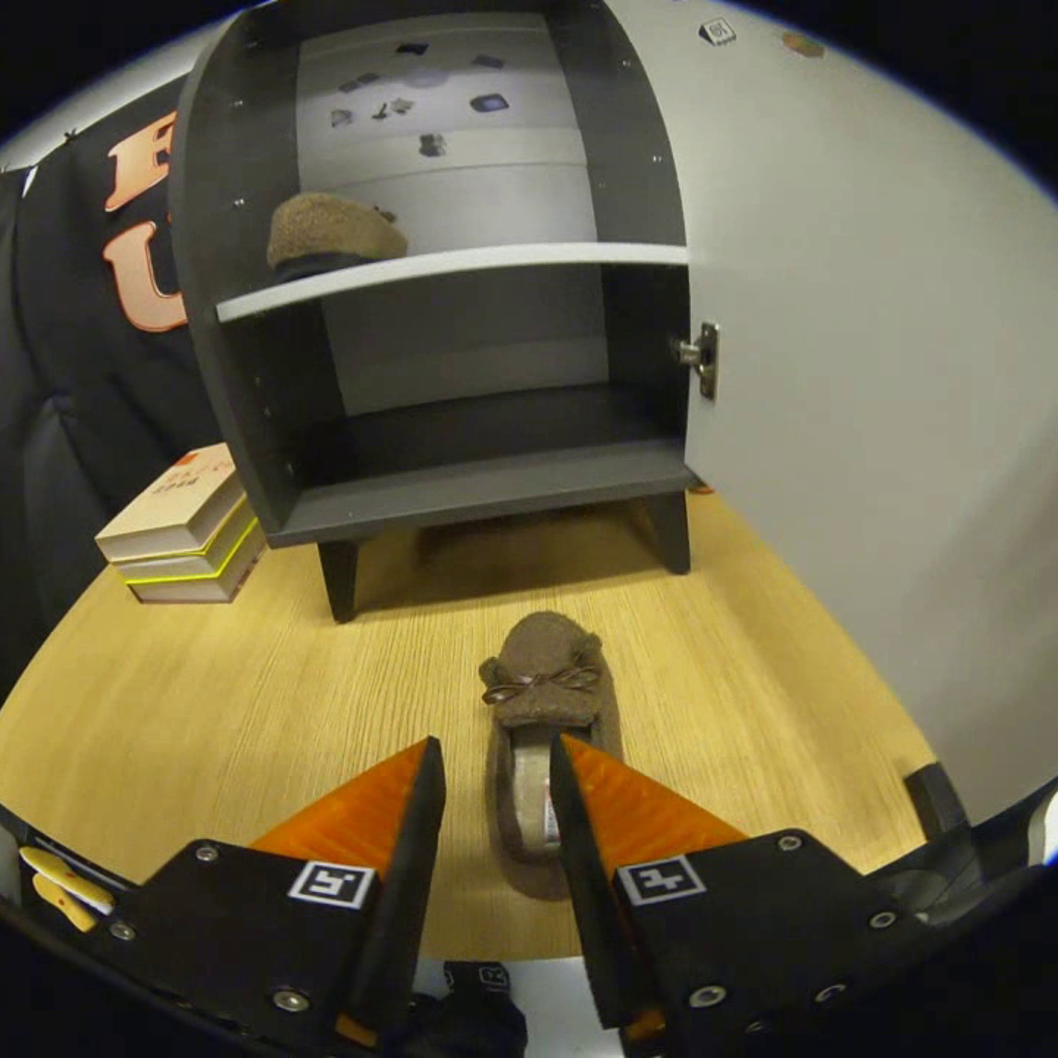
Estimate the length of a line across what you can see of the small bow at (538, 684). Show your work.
True size ≈ 6.7 cm
Edges: (485, 692), (599, 675)
Size in the image = √((599 - 485)² + (692 - 675)²) = 115 px
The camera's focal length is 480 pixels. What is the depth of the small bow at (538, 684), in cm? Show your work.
Distance = focal length · true size / size in the image = 480 · 6.7 / 115 = 28.0 cm
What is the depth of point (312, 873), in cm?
6.4
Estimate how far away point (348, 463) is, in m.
0.437
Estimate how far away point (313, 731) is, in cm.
32.4
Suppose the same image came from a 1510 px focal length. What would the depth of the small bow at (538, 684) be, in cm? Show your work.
Distance = focal length · true size / size in the image = 1510 · 6.7 / 115 = 88.0 cm
